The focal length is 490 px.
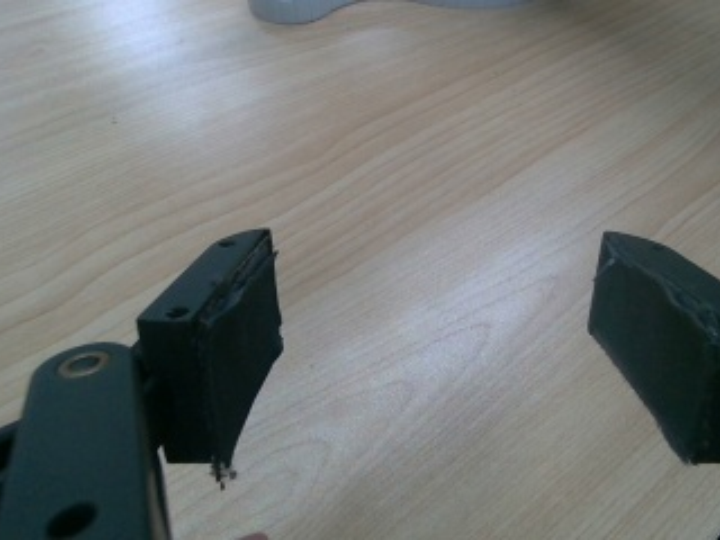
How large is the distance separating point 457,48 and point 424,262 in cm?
16.8

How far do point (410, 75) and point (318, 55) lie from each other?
59mm

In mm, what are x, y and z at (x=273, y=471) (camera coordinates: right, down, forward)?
(-28, 67, 166)

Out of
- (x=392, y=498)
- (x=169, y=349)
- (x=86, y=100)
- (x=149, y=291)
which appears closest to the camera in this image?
(x=169, y=349)

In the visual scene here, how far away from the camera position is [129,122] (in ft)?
0.884

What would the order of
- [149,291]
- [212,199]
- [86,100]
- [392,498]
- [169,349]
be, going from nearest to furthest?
[169,349] → [392,498] → [149,291] → [212,199] → [86,100]

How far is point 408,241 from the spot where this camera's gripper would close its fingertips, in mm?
111

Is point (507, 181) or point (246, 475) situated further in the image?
point (507, 181)

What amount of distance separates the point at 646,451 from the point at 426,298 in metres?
0.097

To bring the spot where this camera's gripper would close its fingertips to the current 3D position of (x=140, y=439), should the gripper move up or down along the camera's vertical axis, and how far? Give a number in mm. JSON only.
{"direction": "down", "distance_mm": 25}

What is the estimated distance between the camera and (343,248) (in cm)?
21.6

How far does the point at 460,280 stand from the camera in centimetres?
20.5

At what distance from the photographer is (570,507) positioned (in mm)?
153

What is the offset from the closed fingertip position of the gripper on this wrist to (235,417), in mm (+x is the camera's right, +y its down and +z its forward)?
(-37, 31, -19)

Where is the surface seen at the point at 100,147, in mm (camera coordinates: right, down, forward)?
(-130, -62, 259)

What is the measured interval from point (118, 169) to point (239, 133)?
0.061 metres

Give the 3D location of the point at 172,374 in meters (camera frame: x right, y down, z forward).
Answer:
(-0.029, 0.016, 0.078)

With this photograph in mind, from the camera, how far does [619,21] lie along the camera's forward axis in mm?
317

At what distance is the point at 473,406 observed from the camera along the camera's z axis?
17.4cm

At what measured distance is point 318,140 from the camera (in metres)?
0.256

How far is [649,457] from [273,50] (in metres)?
0.290

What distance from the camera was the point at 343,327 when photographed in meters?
0.195

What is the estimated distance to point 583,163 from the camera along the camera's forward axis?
0.241 m

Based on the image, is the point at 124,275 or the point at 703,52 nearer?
the point at 124,275

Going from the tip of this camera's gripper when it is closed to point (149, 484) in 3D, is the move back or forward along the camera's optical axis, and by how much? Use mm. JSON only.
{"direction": "back", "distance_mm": 50}
